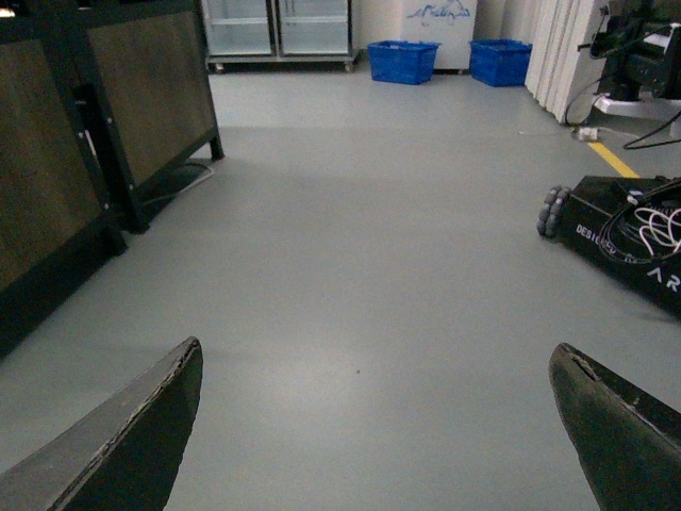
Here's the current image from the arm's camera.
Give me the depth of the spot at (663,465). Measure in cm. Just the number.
7
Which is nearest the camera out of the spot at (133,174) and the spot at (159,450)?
spot at (159,450)
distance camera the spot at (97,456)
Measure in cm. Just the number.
6
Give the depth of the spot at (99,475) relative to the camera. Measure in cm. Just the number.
6
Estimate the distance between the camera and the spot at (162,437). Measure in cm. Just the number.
8
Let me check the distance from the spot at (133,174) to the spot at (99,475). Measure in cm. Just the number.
141
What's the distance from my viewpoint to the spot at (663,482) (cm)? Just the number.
7
